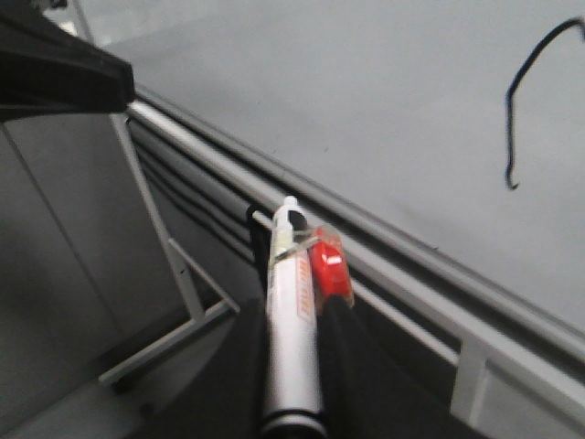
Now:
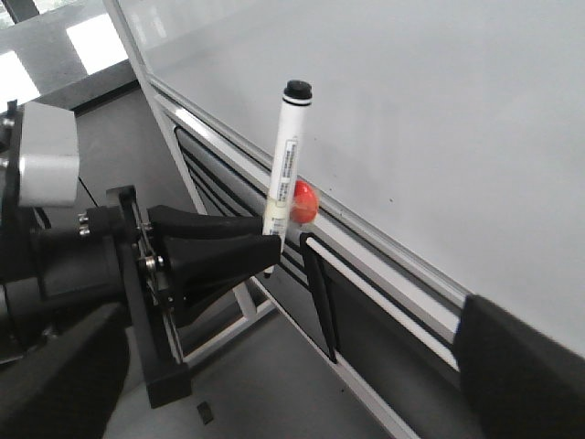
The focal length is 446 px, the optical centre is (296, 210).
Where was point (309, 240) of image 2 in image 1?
[255, 213]
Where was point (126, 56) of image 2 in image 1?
hidden
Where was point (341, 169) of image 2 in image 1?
[283, 128]
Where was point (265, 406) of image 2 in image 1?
hidden
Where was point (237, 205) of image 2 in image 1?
[187, 190]
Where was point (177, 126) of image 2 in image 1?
[130, 118]
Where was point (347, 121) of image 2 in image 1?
[289, 77]
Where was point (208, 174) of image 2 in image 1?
[160, 161]
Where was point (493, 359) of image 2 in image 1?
on the gripper
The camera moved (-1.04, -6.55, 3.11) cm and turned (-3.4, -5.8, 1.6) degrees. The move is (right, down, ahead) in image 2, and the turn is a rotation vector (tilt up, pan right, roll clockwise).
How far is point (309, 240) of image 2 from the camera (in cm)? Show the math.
Same point in image 1: (255, 213)
Lens distortion: small
Without the rotation = (255, 213) rotated by (3.4, 5.8, -1.6) degrees = (300, 187)
Parallax in y = 187 - 240 = -53 px
Pixels from centre = 187 - 210 = -23 px
Depth = (focal length * move down - pixels from centre * move ahead) / parallax = (446 * (-6.55) - (-23) * 3.11) / (-53) = (-2921.3 - (-71.53)) / (-53) = -2849.77 / (-53) = 53.8 cm
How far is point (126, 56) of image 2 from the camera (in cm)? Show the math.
Same point in image 1: hidden, so can't triangulate
Depth ~ 80.5 cm
